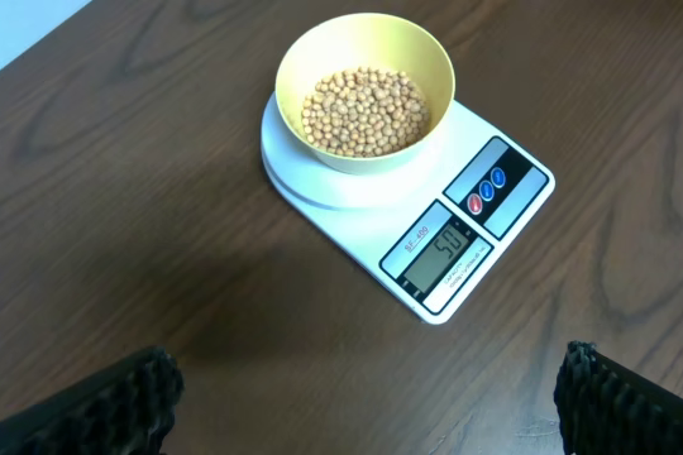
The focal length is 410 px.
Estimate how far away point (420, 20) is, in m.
0.395
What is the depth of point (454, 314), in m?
0.296
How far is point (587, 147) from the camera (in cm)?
33.9
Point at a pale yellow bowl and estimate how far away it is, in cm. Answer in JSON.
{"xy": [358, 39], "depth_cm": 30.3}
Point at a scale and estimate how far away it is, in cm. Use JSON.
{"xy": [425, 220], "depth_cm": 30.0}
